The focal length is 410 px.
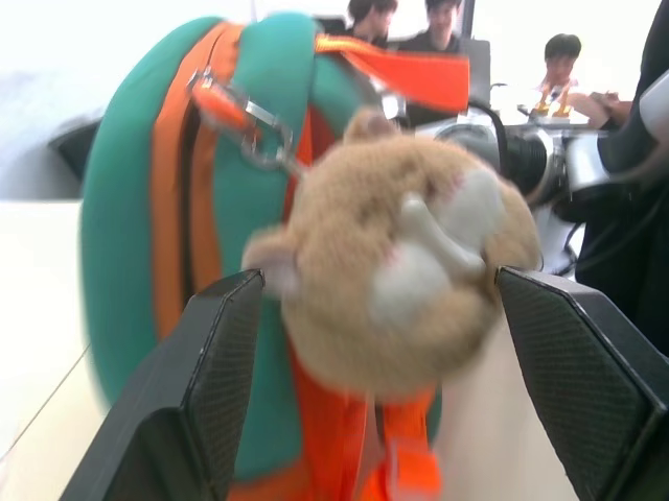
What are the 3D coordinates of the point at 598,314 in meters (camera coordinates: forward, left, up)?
(0.069, -0.045, -0.011)

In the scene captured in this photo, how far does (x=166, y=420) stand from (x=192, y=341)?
0.01 meters

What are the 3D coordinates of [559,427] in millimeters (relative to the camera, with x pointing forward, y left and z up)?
(75, -42, -33)

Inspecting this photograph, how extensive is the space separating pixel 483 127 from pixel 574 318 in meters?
0.26

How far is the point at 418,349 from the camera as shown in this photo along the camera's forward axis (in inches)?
3.86

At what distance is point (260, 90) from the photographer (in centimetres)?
14.2

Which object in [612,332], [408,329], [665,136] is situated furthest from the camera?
[665,136]

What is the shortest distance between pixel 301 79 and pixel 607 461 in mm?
137

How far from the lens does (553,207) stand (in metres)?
0.36

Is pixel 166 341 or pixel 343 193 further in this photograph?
pixel 343 193

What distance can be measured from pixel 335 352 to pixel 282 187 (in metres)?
0.06

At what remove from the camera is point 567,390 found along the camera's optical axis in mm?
73

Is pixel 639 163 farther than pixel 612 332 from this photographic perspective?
Yes

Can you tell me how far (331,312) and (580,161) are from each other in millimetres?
328

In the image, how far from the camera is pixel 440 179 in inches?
4.12

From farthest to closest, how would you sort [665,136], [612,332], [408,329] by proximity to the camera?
[665,136]
[408,329]
[612,332]

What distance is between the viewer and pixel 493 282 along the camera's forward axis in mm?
105

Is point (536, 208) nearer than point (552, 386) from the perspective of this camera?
No

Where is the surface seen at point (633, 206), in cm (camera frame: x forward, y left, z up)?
(35.0, -25.7, 4.0)

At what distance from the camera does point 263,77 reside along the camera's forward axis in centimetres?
14.5

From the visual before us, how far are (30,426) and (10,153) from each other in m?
0.73

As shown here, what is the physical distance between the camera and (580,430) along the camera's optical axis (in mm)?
69

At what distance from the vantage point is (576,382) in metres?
0.07
